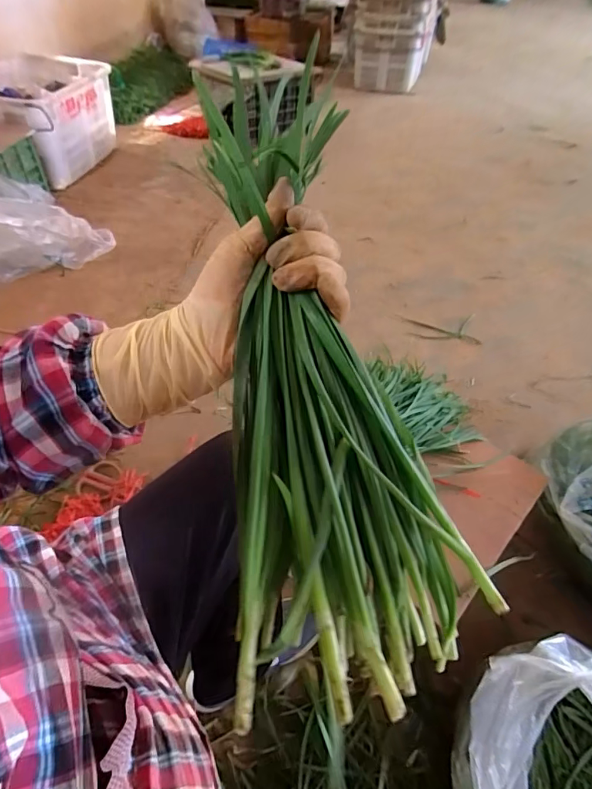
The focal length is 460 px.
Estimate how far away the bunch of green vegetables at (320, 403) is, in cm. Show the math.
Opposite edges: (307, 59), (350, 722)
True span ≈ 39.1 cm
Span in pixels = √((350 − 307)² + (722 − 59)²) = 664 px
Distance = focal length × true span ÷ span in pixels = 460 × 39.1 ÷ 664 = 27.1 cm
